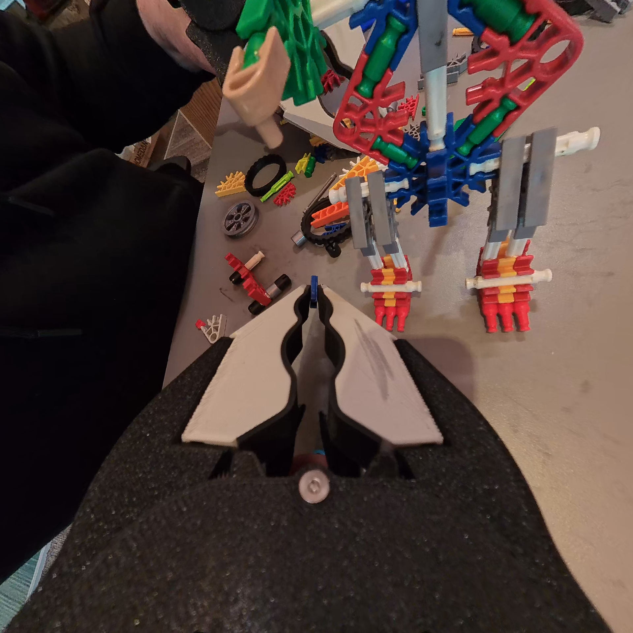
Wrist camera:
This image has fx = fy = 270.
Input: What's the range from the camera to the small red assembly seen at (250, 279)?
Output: About 19.5 cm
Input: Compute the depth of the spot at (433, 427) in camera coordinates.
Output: About 6.7 cm
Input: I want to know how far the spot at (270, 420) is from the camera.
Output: About 6.7 cm
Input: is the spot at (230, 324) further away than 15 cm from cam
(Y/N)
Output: Y
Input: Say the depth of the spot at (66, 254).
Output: About 18.0 cm
